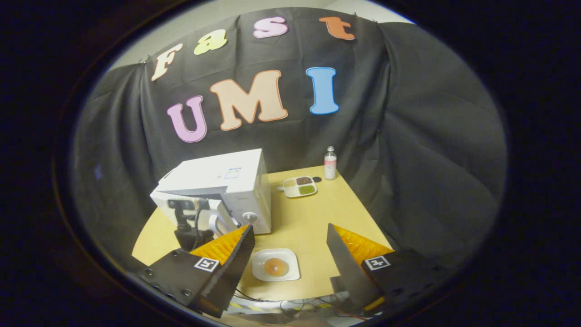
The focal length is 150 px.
[request] Roughly how much farther back than the wooden table near (313, 218) is the point at (258, 124)? No need to be exact.
[reply] Close to 18 cm.
[request] I'd like to know the distance between the wooden table near (313, 218) and the point at (302, 126). No need to be exact.
[reply] About 51 cm.
[request] Compute the depth of the white plate near (290, 261) in camera coordinates. No need to be exact.
[reply] Around 36 cm.
